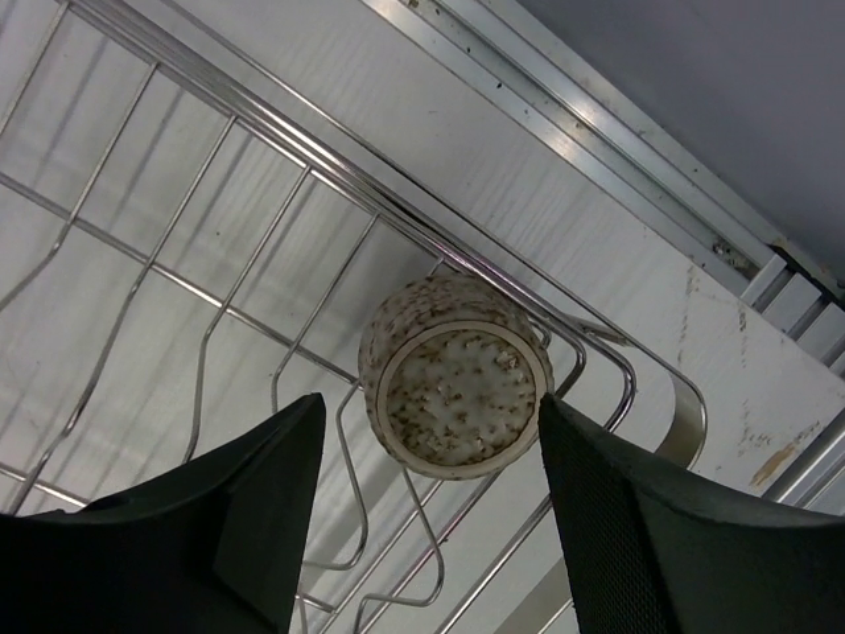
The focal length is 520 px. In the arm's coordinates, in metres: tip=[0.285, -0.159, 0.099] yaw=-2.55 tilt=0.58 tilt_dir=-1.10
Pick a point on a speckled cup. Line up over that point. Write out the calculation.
Speckled cup: at (453, 362)
Where the gripper would land: (422, 357)
Gap right in the image: about 0.010 m
Gap up in the image: about -0.003 m
Image right, in the arm's axes = (cos(yaw), sin(yaw)) = (cos(-2.55), sin(-2.55)) = (-0.830, -0.558)
Image up, in the arm's axes = (-sin(yaw), cos(yaw)) = (0.558, -0.830)
Move = gap right * image right + gap up * image up = 0.010 * (-0.830, -0.558) + (-0.003) * (0.558, -0.830) = (-0.010, -0.003) m
Goal = tip + move = (0.285, -0.159) + (-0.010, -0.003) = (0.275, -0.162) m
Distance to move = sqrt((-0.010)^2 + (-0.003)^2) = 0.010 m
Lined up to begin with (within 0.02 m)? 0.010 < 0.02, so yes
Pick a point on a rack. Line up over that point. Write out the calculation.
Rack: at (247, 138)
Where the gripper would land: (422, 357)
Gap right in the image: about -0.067 m
Gap up in the image: about 0.071 m
Image right, in the arm's axes = (cos(yaw), sin(yaw)) = (cos(-2.55), sin(-2.55)) = (-0.830, -0.558)
Image up, in the arm's axes = (-sin(yaw), cos(yaw)) = (0.558, -0.830)
Move = gap right * image right + gap up * image up = -0.067 * (-0.830, -0.558) + 0.071 * (0.558, -0.830) = (0.095, -0.022) m
Goal = tip + move = (0.285, -0.159) + (0.095, -0.022) = (0.380, -0.181) m
Distance to move = sqrt(0.095^2 + (-0.022)^2) = 0.098 m
Lined up to begin with (within 0.02 m)? 0.098 >= 0.02, so no
